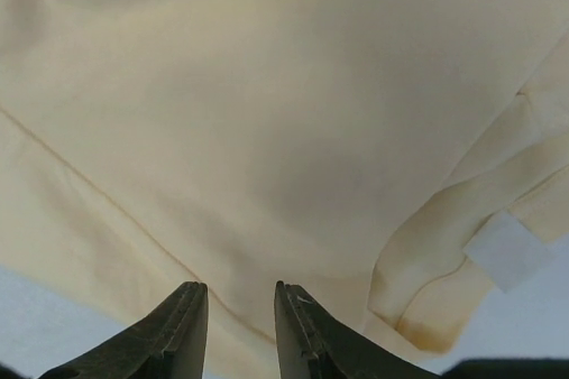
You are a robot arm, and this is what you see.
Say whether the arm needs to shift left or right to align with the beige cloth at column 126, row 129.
left
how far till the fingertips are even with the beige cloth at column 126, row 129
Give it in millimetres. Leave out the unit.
62
